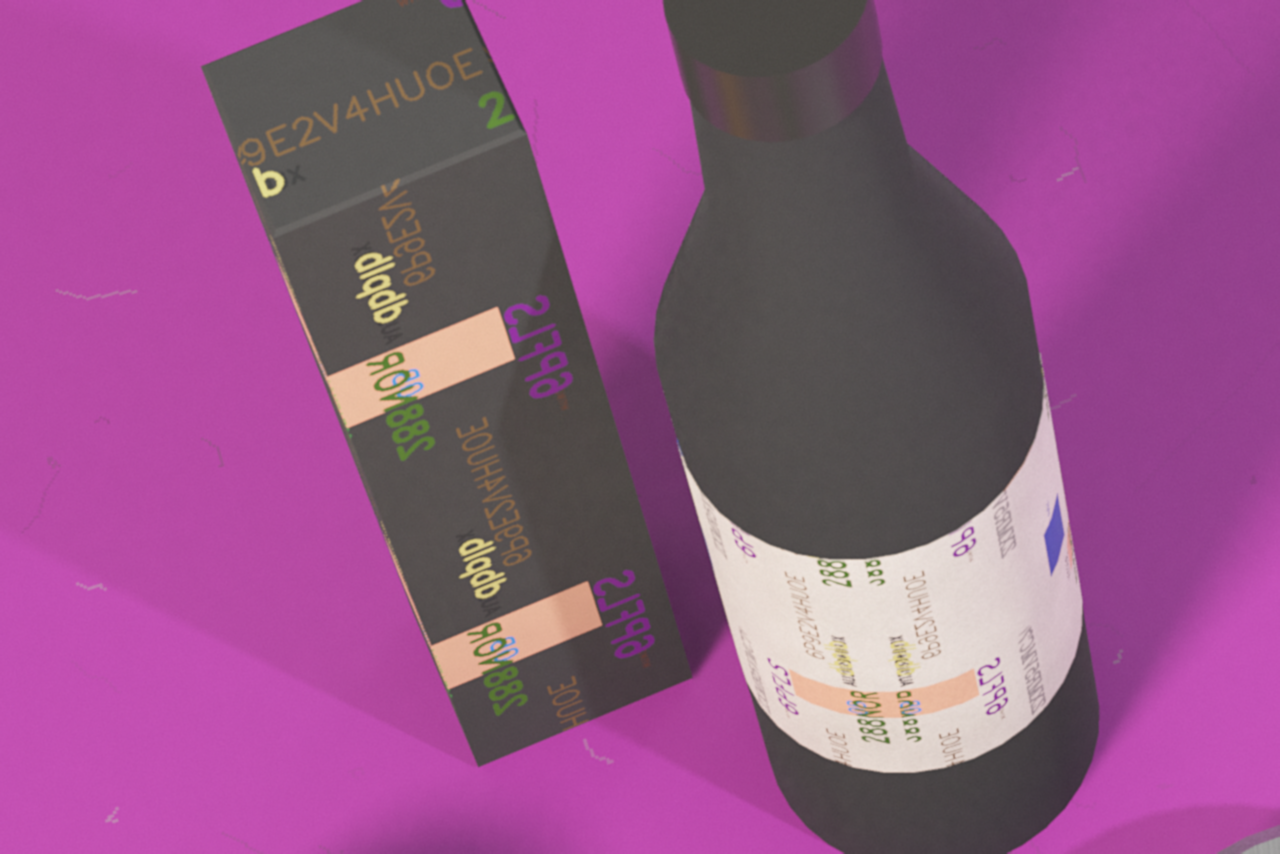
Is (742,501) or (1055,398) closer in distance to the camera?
(742,501)

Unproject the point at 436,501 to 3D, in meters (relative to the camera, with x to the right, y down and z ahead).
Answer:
(-0.034, 0.012, 0.928)

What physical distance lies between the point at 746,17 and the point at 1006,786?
0.209 meters

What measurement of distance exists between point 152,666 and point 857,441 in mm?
213

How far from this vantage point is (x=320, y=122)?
0.859 meters

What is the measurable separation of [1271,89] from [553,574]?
18.6 centimetres

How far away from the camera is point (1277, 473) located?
1012 mm

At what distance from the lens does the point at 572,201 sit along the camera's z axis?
3.491 feet

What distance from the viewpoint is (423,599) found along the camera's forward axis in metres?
0.951

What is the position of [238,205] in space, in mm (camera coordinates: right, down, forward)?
(-77, -43, 1075)

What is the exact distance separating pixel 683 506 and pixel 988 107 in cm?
10.1

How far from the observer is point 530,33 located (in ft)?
3.561

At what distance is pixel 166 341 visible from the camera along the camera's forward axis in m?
1.062

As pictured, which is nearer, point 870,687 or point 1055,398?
point 870,687

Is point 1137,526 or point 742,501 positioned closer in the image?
point 742,501

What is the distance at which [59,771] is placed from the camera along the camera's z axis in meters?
1.018

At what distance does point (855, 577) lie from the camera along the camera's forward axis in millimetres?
889
